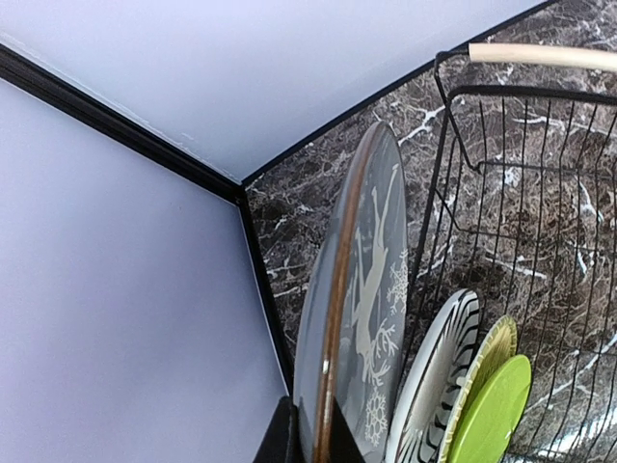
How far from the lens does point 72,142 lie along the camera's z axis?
36.6 centimetres

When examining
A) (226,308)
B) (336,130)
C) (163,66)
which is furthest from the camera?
(336,130)

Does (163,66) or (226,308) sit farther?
(226,308)

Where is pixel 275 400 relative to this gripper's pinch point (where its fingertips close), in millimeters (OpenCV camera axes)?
(-42, 208, 378)

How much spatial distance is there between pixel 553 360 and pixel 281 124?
55.3 cm

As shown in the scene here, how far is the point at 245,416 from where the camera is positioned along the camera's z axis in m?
0.401

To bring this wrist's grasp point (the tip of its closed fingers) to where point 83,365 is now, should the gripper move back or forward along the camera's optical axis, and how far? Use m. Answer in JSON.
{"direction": "forward", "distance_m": 0.161}

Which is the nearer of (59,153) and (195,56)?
(59,153)

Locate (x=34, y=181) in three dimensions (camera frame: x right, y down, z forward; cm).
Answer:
(-30.3, -5.8, 28.9)

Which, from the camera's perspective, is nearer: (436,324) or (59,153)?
(436,324)

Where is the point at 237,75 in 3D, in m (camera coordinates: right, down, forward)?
(-0.096, -0.239, 0.461)

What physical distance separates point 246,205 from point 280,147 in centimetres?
13.0

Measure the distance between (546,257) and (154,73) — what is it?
0.582 meters

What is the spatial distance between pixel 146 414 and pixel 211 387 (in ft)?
0.365

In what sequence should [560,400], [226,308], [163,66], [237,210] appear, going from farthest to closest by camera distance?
[237,210] → [226,308] → [163,66] → [560,400]

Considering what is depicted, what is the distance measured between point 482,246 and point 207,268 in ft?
1.321

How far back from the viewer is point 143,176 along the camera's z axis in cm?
47.3

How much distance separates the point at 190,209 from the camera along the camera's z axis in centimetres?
54.3

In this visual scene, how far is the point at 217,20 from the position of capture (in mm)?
374

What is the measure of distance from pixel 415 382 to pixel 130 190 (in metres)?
0.431

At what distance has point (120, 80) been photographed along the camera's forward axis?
0.398 metres

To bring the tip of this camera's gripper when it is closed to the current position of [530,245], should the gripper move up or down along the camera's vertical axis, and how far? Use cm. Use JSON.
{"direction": "up", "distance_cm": 3.8}

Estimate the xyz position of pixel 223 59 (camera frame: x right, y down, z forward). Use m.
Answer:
(-0.113, -0.252, 0.429)

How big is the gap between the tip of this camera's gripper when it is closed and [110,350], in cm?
28.8

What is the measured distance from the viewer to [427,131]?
0.465 meters

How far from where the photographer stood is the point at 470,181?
409 millimetres

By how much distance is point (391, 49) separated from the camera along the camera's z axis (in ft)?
1.581
